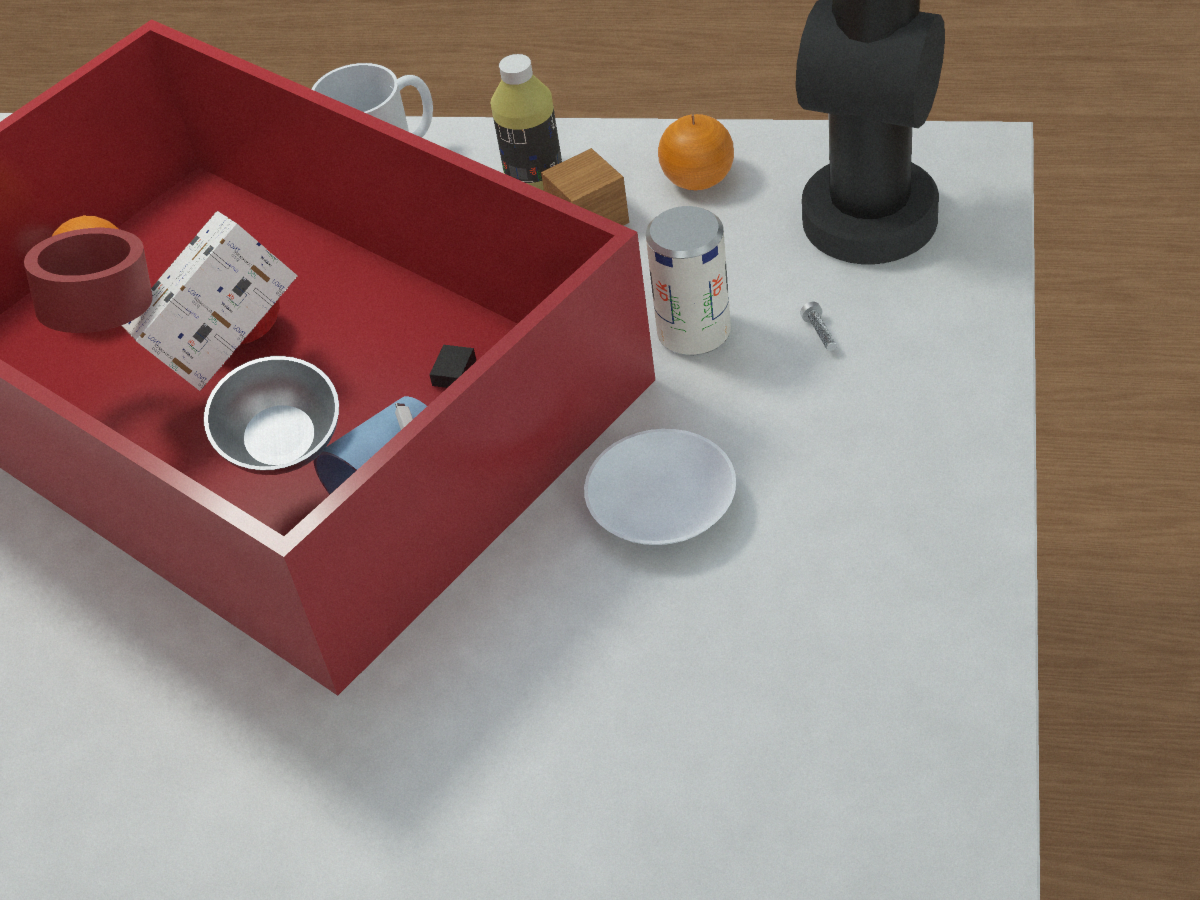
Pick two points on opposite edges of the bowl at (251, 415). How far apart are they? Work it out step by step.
True span ≈ 10.5 cm
Endpoints: (204, 415), (337, 415)
Apparent span = 337 - 204 = 133 px
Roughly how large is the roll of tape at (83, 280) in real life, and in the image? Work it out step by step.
True span ≈ 9.5 cm
Endpoints: (31, 291), (147, 268)
Apparent span = sqrt((147 - 31)^2 + (291 - 268)^2) = 118 px
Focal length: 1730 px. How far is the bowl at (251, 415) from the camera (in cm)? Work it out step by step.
Distance = focal length * true span / apparent span = 1730 * 10.5 / 133 = 136.6 cm
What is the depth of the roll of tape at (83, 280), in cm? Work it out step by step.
Distance = focal length * true span / apparent span = 1730 * 9.5 / 118 = 139.3 cm
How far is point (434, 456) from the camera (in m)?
1.29
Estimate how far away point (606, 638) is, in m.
1.33
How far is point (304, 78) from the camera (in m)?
3.16
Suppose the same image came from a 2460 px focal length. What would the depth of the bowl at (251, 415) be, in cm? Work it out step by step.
Distance = focal length * true span / apparent span = 2460 * 10.5 / 133 = 194.2 cm
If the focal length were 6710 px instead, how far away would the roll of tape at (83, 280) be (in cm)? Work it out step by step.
Distance = focal length * true span / apparent span = 6710 * 9.5 / 118 = 540.2 cm
